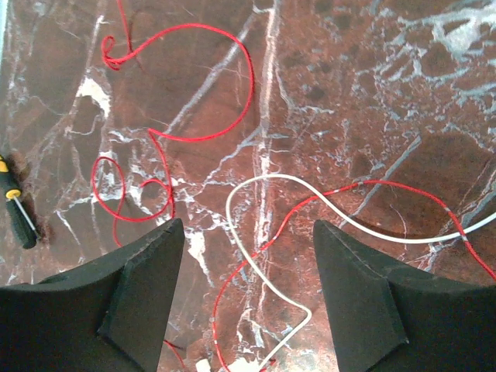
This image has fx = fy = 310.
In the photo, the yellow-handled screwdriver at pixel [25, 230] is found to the left of the gripper.
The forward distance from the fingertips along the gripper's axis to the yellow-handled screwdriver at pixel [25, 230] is 10.4 centimetres.
